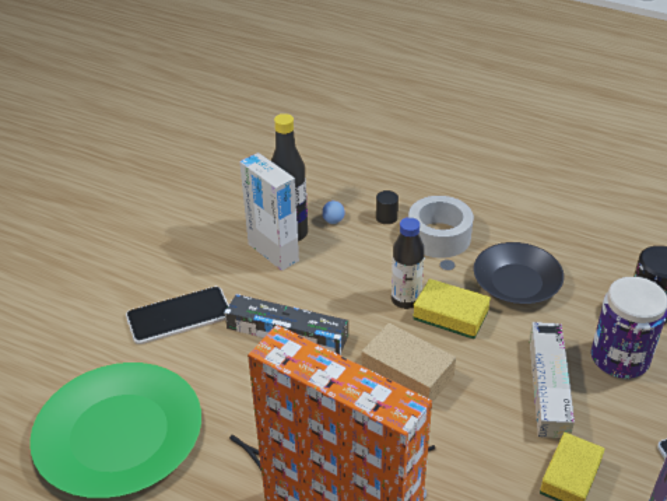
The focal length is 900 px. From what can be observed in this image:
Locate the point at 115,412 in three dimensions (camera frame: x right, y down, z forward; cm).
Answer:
(-30.6, 22.7, 128.1)

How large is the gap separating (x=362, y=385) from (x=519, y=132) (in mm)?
1008

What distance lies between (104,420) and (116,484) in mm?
118

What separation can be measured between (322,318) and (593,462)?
17.51 inches

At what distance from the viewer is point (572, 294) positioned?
1446 mm

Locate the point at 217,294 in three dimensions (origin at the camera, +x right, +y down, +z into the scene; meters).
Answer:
(-0.185, 0.070, 1.448)

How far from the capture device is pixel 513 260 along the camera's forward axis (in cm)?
149.9

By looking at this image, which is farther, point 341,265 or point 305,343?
point 341,265

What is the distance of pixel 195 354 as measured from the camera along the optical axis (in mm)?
1364

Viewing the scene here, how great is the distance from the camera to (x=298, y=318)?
4.477 ft

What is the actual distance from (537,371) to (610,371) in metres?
0.119

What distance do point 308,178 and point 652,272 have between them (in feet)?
2.158

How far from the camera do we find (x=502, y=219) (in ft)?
5.222

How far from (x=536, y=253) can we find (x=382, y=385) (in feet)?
2.142

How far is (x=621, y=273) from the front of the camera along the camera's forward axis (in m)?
1.481

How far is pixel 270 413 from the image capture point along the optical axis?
1004 mm

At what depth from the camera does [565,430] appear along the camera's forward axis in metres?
1.221

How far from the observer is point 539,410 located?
1.239 metres

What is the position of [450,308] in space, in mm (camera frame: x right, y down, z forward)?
(180, 89, 1379)
